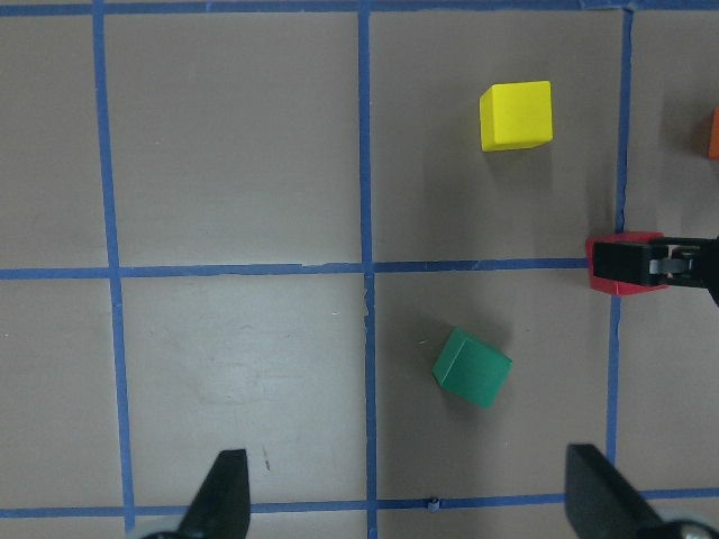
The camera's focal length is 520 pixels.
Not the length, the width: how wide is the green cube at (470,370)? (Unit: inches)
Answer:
2.3 inches
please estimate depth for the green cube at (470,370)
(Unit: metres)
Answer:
0.458 metres
